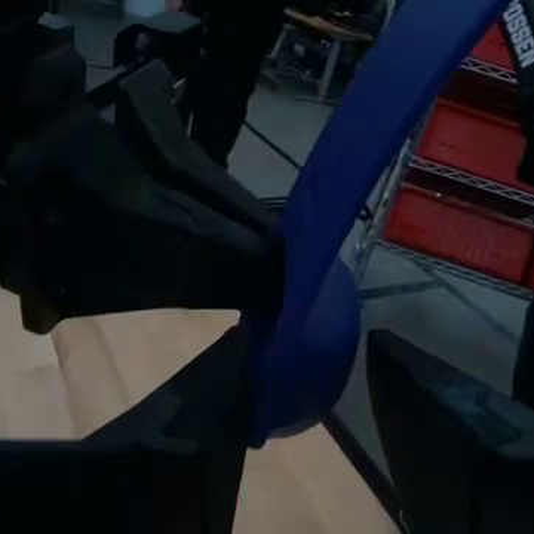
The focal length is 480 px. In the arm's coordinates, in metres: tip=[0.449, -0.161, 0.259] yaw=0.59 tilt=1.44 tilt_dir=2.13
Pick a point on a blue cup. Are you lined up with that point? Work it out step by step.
Blue cup: at (315, 282)
Spot straight below the gripper: (319, 355)
Error right in the image ≈ -0.004 m
Error up in the image ≈ 0.004 m
Image right, in the arm's axes = (cos(yaw), sin(yaw)) = (cos(0.59), sin(0.59)) = (0.831, 0.556)
Image up, in the arm's axes = (-sin(yaw), cos(yaw)) = (-0.556, 0.831)
Move = error right * image right + error up * image up = -0.004 * (0.831, 0.556) + 0.004 * (-0.556, 0.831) = (-0.006, 0.001) m
New position = tip + move = (0.449, -0.161) + (-0.006, 0.001) = (0.443, -0.160) m
Distance to move = sqrt((-0.006)^2 + 0.001^2) = 0.006 m
Lined up (within 0.02 m)? 0.006 < 0.02, so yes
